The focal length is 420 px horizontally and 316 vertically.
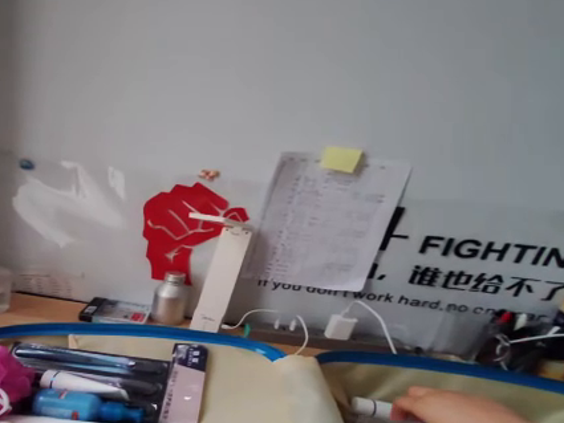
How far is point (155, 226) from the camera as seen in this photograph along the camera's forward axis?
771 millimetres

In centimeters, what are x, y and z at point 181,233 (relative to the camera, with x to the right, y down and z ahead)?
(-18.2, 5.0, 77.7)

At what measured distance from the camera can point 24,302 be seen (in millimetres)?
754

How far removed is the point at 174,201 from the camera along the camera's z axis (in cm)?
76.3

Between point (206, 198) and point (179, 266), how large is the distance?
182mm

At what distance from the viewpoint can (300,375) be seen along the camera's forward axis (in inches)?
17.78

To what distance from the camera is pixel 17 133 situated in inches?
30.86

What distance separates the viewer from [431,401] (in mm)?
446

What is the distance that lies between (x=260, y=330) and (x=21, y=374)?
1.597 feet

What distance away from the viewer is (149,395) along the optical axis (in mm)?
432

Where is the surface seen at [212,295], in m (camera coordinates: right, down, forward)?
(-0.121, 0.200, 0.749)

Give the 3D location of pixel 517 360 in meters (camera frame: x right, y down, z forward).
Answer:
(0.393, 0.348, 0.831)

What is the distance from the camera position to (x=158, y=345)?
497 mm

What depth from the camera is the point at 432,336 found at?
2.849 ft

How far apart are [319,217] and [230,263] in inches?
7.34
